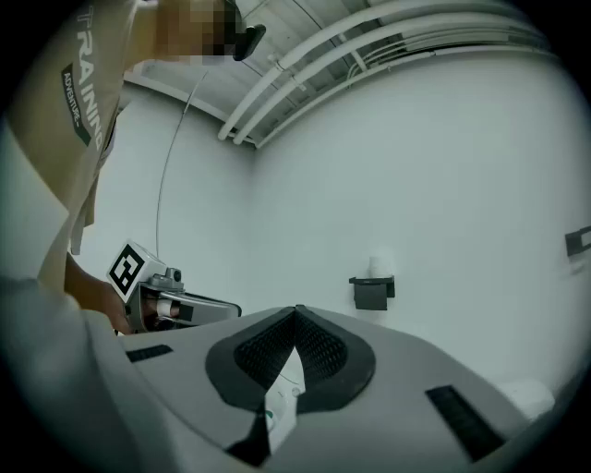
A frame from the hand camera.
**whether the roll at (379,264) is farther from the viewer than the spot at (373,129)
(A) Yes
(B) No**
(B) No

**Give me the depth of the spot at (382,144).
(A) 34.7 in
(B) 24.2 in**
(B) 24.2 in

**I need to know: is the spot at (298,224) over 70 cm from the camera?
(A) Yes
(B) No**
(A) Yes

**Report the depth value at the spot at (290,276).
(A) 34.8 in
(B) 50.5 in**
(A) 34.8 in

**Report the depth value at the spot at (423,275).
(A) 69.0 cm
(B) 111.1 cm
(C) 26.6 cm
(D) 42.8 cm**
(D) 42.8 cm

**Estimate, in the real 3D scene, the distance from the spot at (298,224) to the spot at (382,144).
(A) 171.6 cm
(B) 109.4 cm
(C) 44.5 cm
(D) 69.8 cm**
(D) 69.8 cm

